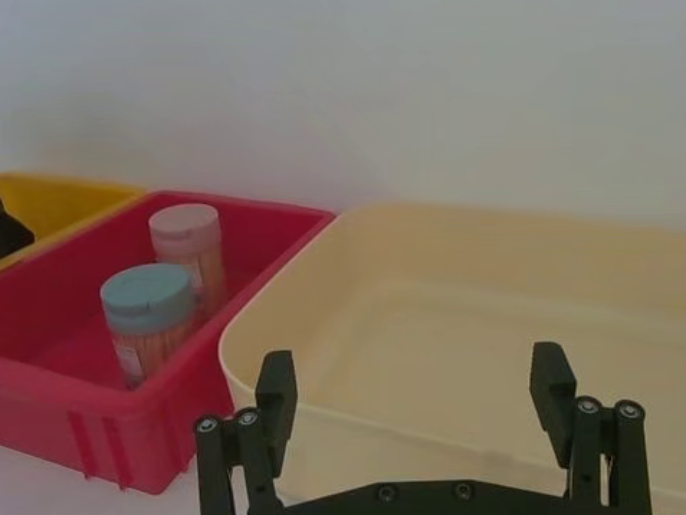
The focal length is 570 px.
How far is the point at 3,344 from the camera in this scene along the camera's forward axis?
39.3cm

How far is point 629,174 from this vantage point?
38.7cm

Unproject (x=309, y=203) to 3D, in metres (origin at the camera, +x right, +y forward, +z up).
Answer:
(-0.029, 0.508, 0.048)

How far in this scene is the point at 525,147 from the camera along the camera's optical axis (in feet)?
1.340

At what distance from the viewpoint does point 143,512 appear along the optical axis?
30.4cm

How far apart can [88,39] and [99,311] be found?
244mm

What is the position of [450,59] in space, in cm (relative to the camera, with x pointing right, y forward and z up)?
(7.8, 39.8, 14.3)

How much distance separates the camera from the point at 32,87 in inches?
22.08

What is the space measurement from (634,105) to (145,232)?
0.400 m

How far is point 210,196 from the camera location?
0.512 m

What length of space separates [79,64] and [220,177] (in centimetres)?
16.4

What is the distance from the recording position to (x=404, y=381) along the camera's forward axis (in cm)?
38.7

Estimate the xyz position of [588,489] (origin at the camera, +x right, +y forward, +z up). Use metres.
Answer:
(0.056, 0.126, -0.053)

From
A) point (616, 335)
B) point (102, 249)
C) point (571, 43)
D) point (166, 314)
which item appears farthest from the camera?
point (102, 249)

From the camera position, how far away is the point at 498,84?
1.291 feet

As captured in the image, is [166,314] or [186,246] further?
[186,246]

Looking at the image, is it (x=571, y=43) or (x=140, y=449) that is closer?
(x=140, y=449)

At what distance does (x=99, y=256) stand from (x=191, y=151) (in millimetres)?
132

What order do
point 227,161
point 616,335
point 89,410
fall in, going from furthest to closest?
1. point 227,161
2. point 616,335
3. point 89,410

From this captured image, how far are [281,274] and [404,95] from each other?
17.2 cm

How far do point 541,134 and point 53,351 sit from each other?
15.19 inches

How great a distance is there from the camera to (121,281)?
345 mm

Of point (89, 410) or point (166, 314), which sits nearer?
point (89, 410)
